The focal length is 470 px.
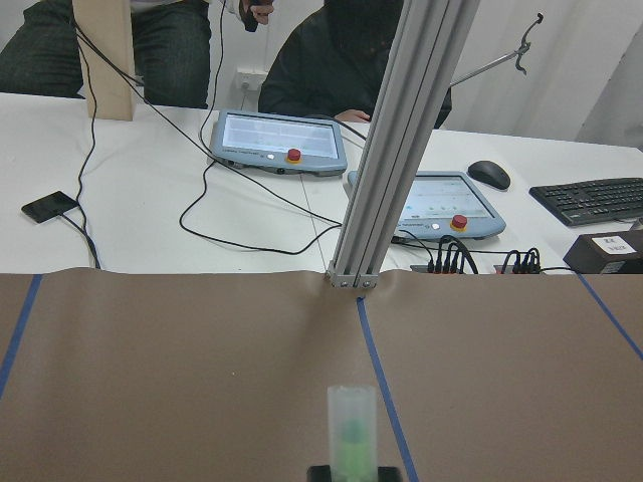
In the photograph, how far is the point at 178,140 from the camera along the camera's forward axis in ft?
3.464

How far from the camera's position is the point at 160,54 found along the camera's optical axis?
121.8 centimetres

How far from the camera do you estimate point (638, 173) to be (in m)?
1.379

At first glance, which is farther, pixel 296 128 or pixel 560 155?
pixel 560 155

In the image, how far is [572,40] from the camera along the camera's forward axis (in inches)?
85.52

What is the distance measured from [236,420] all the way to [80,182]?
0.622m

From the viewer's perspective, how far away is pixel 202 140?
1.074m

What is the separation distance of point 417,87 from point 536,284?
1.381 ft

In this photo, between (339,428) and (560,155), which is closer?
(339,428)

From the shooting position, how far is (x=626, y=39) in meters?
1.937

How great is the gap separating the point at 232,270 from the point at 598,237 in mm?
728

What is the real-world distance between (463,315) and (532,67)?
2.204m

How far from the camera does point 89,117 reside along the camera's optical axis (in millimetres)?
1054

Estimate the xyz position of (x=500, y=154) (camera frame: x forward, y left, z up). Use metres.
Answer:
(1.309, -0.503, 0.250)

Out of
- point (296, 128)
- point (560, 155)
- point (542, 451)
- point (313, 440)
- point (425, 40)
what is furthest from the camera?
point (560, 155)

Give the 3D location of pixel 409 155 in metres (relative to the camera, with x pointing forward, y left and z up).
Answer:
(0.519, -0.098, 0.098)

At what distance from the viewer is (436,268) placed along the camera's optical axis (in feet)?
2.693

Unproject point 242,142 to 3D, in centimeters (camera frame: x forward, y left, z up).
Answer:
(104.5, 17.7, 22.6)

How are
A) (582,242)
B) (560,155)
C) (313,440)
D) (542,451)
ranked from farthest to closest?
(560,155) → (582,242) → (542,451) → (313,440)

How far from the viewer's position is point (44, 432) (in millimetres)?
432

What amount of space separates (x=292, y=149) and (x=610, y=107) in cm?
183.5

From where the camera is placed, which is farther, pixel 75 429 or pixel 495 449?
pixel 495 449

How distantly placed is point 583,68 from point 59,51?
6.939 feet
